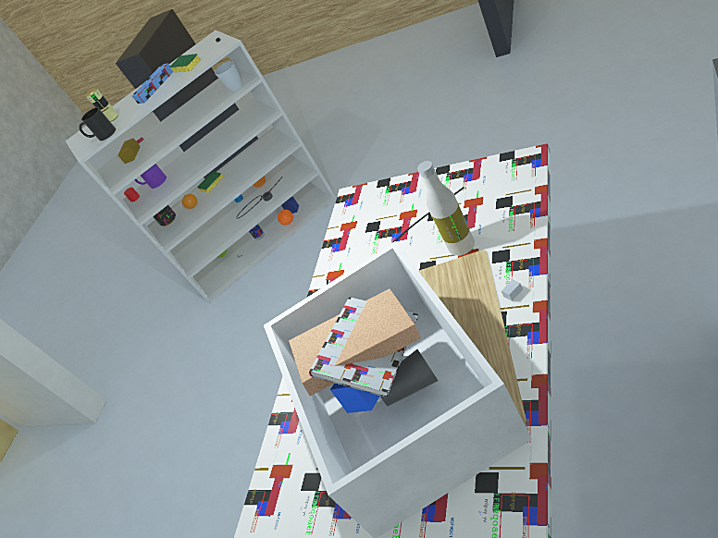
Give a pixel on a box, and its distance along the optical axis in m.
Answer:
(364,342), 1.097 m

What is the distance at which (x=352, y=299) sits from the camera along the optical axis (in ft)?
3.955

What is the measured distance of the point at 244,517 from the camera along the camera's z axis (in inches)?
46.08

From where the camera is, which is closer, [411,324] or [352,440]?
[411,324]

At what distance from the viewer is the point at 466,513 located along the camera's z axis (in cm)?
100.3

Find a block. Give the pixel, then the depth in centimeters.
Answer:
(512, 289), 123.1 centimeters

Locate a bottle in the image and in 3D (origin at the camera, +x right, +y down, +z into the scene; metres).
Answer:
(446, 212), at (0.176, -0.114, 1.292)

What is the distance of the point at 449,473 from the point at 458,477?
0.083 ft

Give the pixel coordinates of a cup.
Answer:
[410, 378]

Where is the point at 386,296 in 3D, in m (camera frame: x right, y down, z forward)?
(0.051, 0.051, 1.191)

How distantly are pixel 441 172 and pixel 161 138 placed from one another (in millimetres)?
1540

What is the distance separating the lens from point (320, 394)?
128.1cm

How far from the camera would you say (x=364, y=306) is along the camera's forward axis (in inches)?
46.94

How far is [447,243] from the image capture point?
136.5cm

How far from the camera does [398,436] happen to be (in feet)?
3.741

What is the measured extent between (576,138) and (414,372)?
6.272ft

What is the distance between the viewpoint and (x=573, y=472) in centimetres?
178.4

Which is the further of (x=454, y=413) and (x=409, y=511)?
(x=409, y=511)

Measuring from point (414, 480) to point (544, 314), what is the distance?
40.5cm

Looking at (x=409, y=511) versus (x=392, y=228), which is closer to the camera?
(x=409, y=511)

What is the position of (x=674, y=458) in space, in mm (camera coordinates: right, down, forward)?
(832, 501, 1697)
